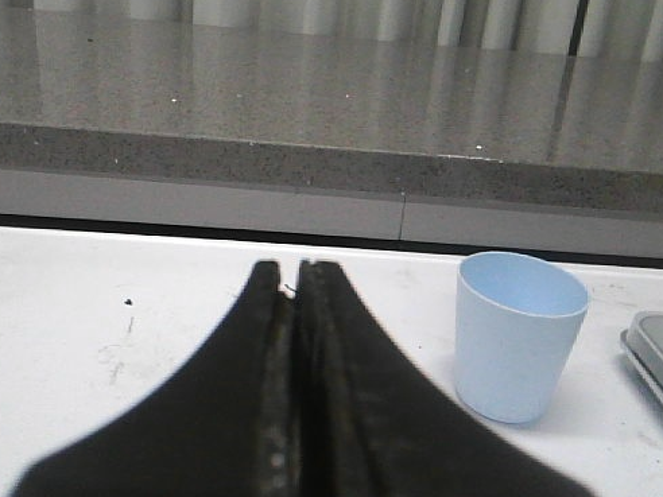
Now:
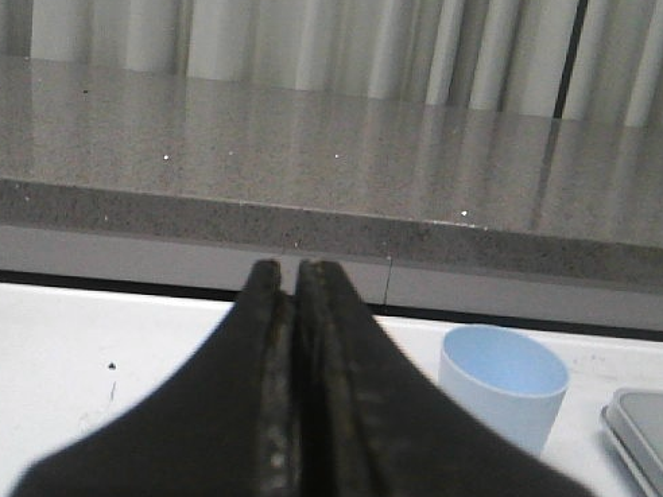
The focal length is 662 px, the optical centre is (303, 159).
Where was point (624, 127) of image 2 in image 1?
[641, 62]
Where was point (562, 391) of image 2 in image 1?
[582, 312]
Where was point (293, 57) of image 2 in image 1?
[300, 1]
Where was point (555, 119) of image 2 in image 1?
[570, 56]
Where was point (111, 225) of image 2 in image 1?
[122, 167]
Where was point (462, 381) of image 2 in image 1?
[481, 304]
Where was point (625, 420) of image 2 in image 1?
[647, 343]
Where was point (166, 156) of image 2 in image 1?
[174, 100]
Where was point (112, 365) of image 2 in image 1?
[129, 301]
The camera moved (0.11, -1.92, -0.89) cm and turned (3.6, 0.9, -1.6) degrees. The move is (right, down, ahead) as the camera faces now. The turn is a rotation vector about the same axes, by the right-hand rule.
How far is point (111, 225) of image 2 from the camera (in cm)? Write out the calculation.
In image 1: (122, 167)
Lens distortion: small
Corrected for the turn = (122, 167) rotated by (-3.6, -0.9, 1.6) degrees = (110, 204)
Parallax in y = 204 - 225 = -21 px
Pixels from centre = 204 - 159 = 45 px
Depth = (focal length * move down - pixels from centre * move ahead) / parallax = (662 * (-1.92) - 45 * (-0.89)) / (-21) = (-1271.04 - (-40.05)) / (-21) = -1230.99 / (-21) = 58.6 cm
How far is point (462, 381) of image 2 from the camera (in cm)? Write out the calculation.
In image 1: (481, 304)
Lens distortion: small
Corrected for the turn = (481, 304) rotated by (-3.6, -0.9, 1.6) degrees = (468, 352)
Parallax in y = 352 - 381 = -29 px
Pixels from centre = 352 - 159 = 193 px
Depth = (focal length * move down - pixels from centre * move ahead) / parallax = (662 * (-1.92) - 193 * (-0.89)) / (-29) = (-1271.04 - (-171.77)) / (-29) = -1099.27 / (-29) = 37.9 cm
